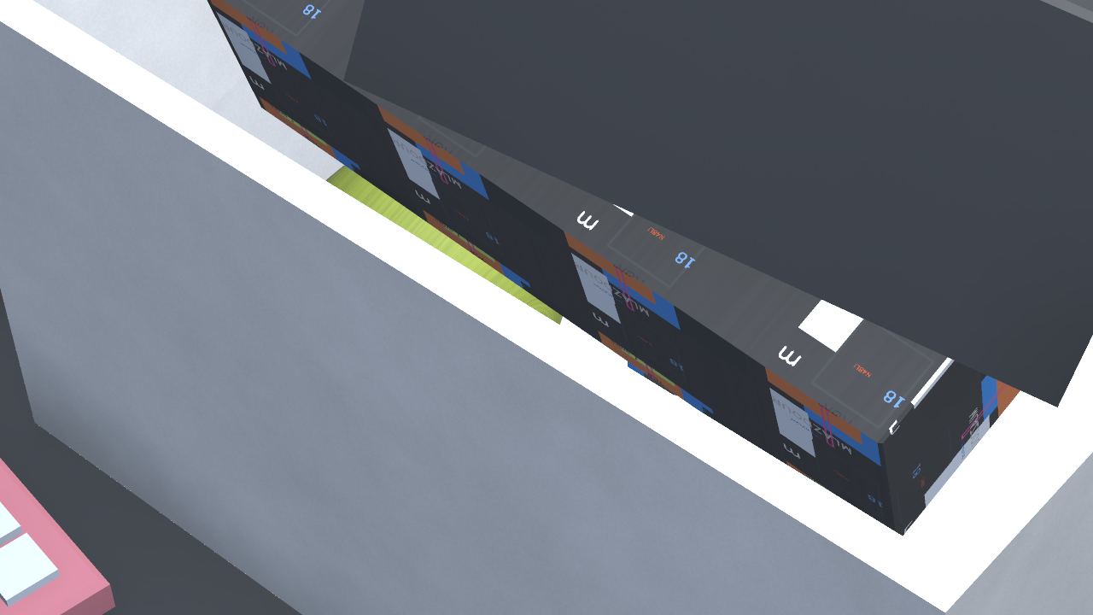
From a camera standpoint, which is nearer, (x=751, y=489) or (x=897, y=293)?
(x=751, y=489)

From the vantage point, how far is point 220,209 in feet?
2.068

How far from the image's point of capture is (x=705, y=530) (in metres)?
0.569

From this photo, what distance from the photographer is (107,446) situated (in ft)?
2.500

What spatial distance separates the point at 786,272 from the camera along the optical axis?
0.611 meters

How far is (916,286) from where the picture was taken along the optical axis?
601 mm

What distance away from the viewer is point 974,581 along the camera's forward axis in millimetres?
532

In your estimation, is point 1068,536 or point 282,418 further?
point 282,418

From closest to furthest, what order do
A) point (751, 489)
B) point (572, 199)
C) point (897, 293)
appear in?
point (751, 489) < point (897, 293) < point (572, 199)

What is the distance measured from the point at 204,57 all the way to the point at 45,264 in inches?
3.02

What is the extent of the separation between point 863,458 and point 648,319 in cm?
6.5

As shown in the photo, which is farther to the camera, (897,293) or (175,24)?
(175,24)

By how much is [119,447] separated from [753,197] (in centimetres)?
23.1

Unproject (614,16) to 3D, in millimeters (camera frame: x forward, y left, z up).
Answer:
(596, -15, 63)

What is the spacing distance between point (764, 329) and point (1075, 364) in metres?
0.071

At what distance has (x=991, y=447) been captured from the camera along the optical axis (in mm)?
769

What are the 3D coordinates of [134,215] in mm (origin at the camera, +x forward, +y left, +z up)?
(663, 99, 22)

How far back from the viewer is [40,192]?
27.22 inches

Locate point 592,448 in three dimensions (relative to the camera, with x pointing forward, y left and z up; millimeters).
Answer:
(580, -10, -30)

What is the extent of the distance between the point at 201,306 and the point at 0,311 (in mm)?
169

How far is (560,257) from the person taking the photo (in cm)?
66.3

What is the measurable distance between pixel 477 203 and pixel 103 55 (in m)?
0.099

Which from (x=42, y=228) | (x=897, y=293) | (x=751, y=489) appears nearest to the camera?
(x=751, y=489)
